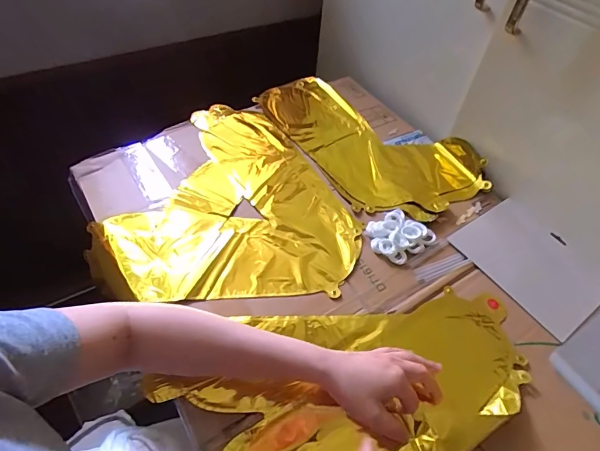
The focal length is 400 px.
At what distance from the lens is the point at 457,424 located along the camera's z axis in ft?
1.33

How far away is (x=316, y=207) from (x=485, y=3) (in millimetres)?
387

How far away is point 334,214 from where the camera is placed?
60.5cm

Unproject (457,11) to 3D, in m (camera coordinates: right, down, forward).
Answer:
(0.393, -0.534, 0.992)

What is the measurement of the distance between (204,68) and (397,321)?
0.91 meters

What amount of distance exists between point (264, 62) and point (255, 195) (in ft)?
2.38

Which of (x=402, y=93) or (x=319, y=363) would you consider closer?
(x=319, y=363)

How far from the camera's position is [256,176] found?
0.64 metres

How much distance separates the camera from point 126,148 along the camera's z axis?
0.69 metres

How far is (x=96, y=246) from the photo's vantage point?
55.9 cm

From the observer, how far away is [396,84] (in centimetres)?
117.3

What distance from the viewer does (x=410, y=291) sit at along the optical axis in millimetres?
533

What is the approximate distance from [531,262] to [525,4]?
0.37 metres

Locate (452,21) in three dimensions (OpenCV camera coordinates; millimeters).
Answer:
(390, -521, 1015)

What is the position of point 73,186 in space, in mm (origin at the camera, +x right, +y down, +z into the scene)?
(-362, -63, 634)

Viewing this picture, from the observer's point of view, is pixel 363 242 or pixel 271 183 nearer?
pixel 363 242

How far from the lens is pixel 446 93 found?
1.16 meters

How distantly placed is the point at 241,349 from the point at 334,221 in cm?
26.4

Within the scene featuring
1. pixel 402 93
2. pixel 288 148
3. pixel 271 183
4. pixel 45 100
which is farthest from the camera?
pixel 402 93

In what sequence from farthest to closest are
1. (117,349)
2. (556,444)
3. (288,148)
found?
(288,148)
(556,444)
(117,349)

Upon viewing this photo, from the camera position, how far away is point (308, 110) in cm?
77.8

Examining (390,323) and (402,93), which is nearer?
(390,323)

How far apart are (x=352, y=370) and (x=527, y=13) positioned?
0.51 m
